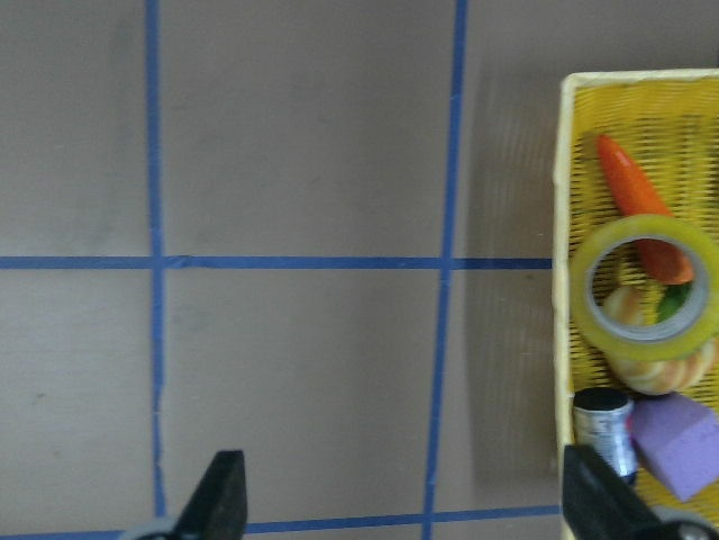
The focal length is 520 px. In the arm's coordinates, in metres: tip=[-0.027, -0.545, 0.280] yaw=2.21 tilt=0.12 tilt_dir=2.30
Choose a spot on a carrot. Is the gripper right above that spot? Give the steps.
Carrot: at (665, 261)
Where the gripper would land: (336, 306)
Offset right in the image: about 0.269 m
Offset up in the image: about 0.032 m
Image right, in the arm's axes = (cos(yaw), sin(yaw)) = (cos(2.21), sin(2.21)) = (-0.597, 0.803)
Image up, in the arm's axes = (-sin(yaw), cos(yaw)) = (-0.803, -0.597)
Move = offset right * image right + offset up * image up = 0.269 * (-0.597, 0.803) + 0.032 * (-0.803, -0.597) = (-0.186, 0.197) m
Goal = tip + move = (-0.027, -0.545) + (-0.186, 0.197) = (-0.213, -0.348) m
Length of the move = sqrt((-0.186)^2 + 0.197^2) = 0.271 m
Lined up (within 0.02 m)? 0.271 >= 0.02, so no
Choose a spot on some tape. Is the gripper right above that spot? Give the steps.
Tape: at (677, 336)
Where the gripper would land: (336, 306)
Offset right in the image: about 0.249 m
Offset up in the image: about -0.021 m
Image right, in the arm's axes = (cos(yaw), sin(yaw)) = (cos(2.21), sin(2.21)) = (-0.597, 0.803)
Image up, in the arm's axes = (-sin(yaw), cos(yaw)) = (-0.803, -0.597)
Move = offset right * image right + offset up * image up = 0.249 * (-0.597, 0.803) + (-0.021) * (-0.803, -0.597) = (-0.132, 0.212) m
Goal = tip + move = (-0.027, -0.545) + (-0.132, 0.212) = (-0.159, -0.333) m
Length of the move = sqrt((-0.132)^2 + 0.212^2) = 0.250 m
Lined up (within 0.02 m)? 0.250 >= 0.02, so no
